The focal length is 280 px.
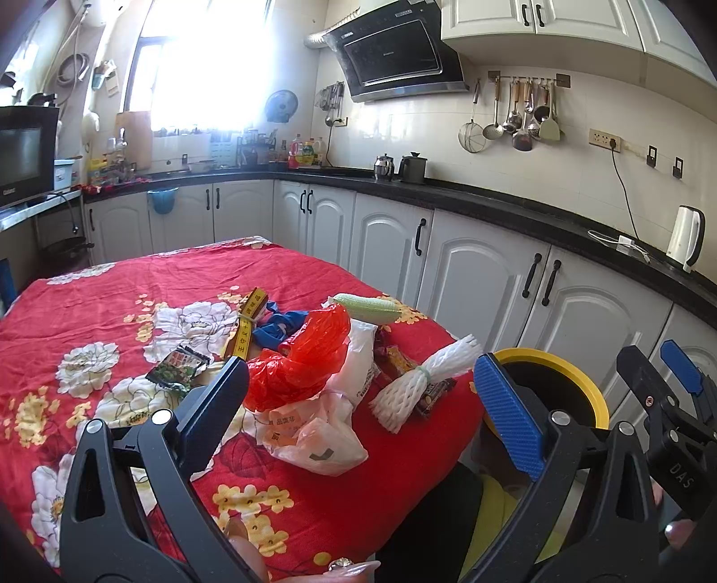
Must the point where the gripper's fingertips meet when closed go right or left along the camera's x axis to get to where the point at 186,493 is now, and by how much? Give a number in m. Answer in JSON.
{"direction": "left", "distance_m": 0.037}

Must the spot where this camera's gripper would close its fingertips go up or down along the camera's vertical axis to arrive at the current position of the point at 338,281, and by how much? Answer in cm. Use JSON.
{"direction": "up", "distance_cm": 4.2}

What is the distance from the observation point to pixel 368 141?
171.5 cm

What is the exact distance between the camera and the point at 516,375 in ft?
1.538

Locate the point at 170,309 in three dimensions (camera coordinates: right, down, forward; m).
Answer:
(-0.300, 0.038, 0.366)

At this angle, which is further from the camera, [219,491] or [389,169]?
[389,169]

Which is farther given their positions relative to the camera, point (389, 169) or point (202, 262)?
point (389, 169)

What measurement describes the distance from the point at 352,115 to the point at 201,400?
213.8cm

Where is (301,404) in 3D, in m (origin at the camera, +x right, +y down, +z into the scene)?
(-0.046, 0.097, 0.207)

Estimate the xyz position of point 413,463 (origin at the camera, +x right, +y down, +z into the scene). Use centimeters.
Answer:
(5.0, 16.3, 21.2)

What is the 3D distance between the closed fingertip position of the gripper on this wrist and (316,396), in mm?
111

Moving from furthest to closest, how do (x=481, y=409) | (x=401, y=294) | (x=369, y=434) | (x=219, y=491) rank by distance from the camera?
(x=401, y=294) > (x=481, y=409) > (x=369, y=434) > (x=219, y=491)

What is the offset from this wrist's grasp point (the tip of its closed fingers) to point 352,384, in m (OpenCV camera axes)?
(-0.006, 0.054, 0.109)

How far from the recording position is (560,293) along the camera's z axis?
57.6cm

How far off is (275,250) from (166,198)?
1.058 metres

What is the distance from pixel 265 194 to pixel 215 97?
1021mm

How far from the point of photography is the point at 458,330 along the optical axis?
86.1 cm

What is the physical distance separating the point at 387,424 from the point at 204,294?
1.231 feet

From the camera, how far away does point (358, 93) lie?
1.564 m

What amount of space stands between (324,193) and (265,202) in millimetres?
598

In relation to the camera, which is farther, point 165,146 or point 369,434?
point 165,146

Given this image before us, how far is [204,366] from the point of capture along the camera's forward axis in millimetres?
271

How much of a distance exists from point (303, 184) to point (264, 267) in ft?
3.245

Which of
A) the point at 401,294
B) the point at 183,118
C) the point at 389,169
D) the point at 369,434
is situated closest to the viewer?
the point at 369,434

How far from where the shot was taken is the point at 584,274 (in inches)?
20.27

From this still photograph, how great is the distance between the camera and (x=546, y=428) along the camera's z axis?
61 mm

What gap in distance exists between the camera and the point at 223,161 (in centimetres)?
181.8
